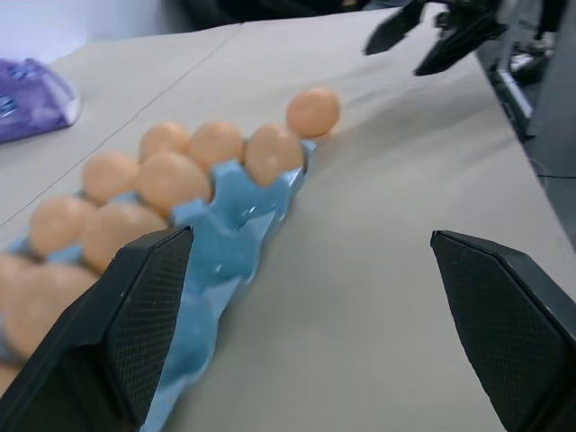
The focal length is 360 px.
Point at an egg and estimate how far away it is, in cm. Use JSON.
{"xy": [312, 112], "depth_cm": 29.8}
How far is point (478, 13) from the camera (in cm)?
28.1
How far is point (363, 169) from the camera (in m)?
0.28
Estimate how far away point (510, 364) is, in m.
0.07
